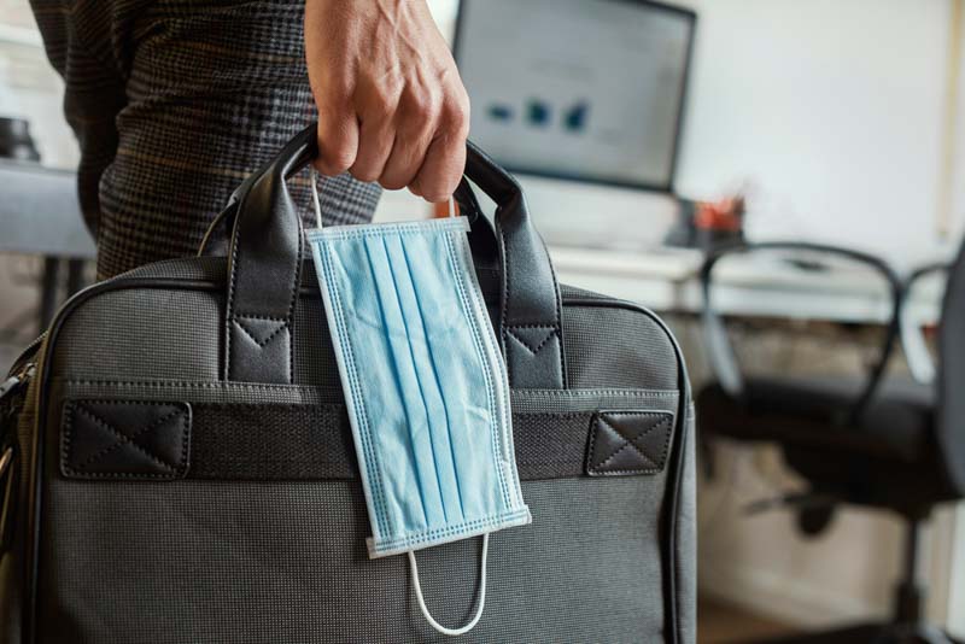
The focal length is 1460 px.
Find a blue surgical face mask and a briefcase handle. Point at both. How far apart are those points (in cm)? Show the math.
Blue surgical face mask: pixel (420, 387), depth ≈ 78.6 cm
Briefcase handle: pixel (286, 250), depth ≈ 75.1 cm
Gap in the image plane ≈ 9.9 cm
Depth gap = 78.6 − 75.1 = 3.5 cm
Straight-line distance = √(gap in the image plane² + depth gap²) = √(9.9² + 3.5²) = 10.5 cm
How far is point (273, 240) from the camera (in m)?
0.747
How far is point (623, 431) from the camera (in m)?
0.842
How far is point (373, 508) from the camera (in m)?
0.758
